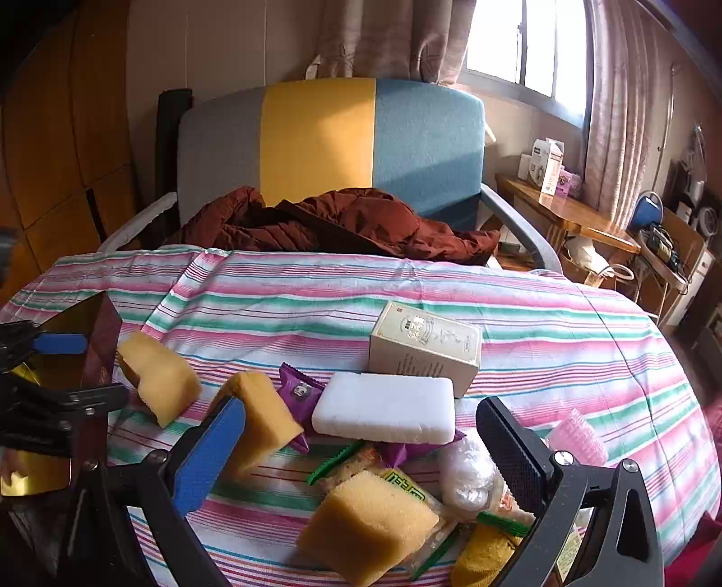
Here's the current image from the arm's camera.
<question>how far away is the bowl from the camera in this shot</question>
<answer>can't see any bowl</answer>
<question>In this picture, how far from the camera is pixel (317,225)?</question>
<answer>49.3 cm</answer>
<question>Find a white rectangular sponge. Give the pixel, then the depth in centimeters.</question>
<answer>(386,407), 18.3 cm</answer>
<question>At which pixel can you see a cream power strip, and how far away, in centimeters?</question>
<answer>no cream power strip visible</answer>
